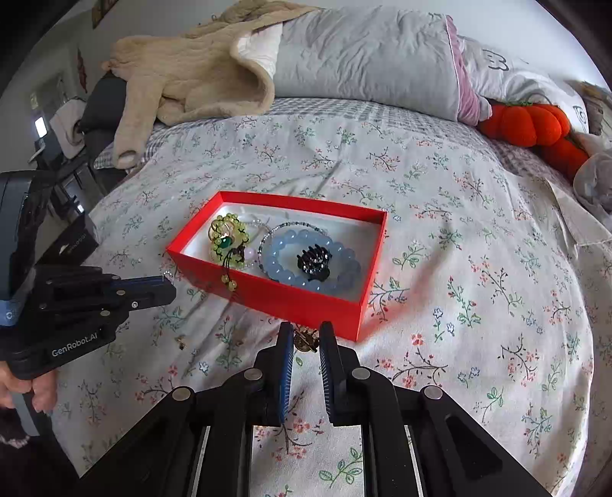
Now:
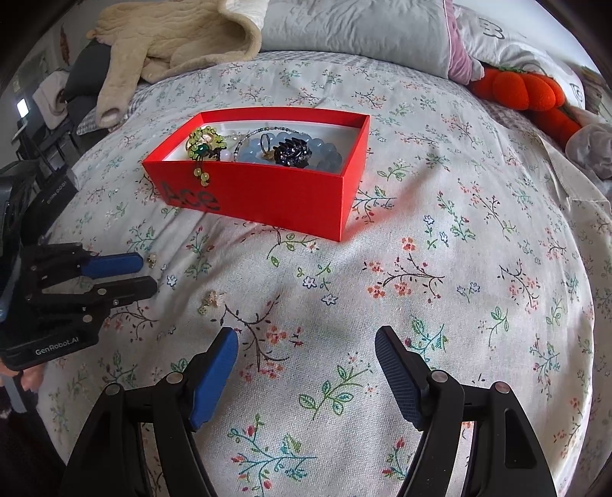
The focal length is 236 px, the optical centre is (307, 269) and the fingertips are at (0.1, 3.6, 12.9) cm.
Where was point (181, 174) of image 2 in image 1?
[207, 272]
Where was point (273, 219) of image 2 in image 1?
[297, 320]
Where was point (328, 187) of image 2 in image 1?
[348, 310]
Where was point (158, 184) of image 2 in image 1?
[184, 271]
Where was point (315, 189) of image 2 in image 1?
[336, 309]
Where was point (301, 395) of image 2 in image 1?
[321, 471]
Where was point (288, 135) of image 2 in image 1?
[310, 238]
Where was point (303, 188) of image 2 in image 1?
[325, 307]
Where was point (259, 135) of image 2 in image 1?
[280, 232]
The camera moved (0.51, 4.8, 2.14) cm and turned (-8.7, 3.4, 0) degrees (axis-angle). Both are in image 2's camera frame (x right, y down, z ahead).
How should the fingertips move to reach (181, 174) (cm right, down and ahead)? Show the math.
Same point in image 1: (207, 272)
Lens distortion: too large to triangulate
Depth by eye: about 15.3 cm
Right of the camera: about -9.7 cm
Down from the camera: about -7.3 cm
Offset = (right, down, depth) - fingertips = (-9.7, -7.3, 15.3) - (0.1, 3.6, 12.9) = (-9.8, -10.9, 2.4) cm
Between the fingers? no
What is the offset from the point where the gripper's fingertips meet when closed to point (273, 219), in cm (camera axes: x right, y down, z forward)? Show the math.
Same point in image 1: (297, 320)
Lens distortion: small
Corrected for the turn = (297, 320) rotated by (8.7, -3.4, 0) degrees = (283, 284)
Shift in y = 284 - 219 = 65 px
Pixels from centre = 284 - 269 = 15 px
Depth = (focal length * move down - pixels from centre * move ahead) / shift = (236 * 4.8 - 15 * 2.14) / 65 = (1132.8 - 32.1) / 65 = 1100.7 / 65 = 16.9 cm
Right of the camera = (x - centre x) * depth / focal length = (273 - 307) * 16.9 / 236 = -2.4 cm
Down from the camera = (y - centre y) * depth / focal length = (219 - 269) * 16.9 / 236 = -3.6 cm
Offset = (right, down, depth) - fingertips = (-2.4, -3.6, 16.9) - (0.1, 3.6, 12.9) = (-2.5, -7.2, 4.0) cm
Between the fingers? no
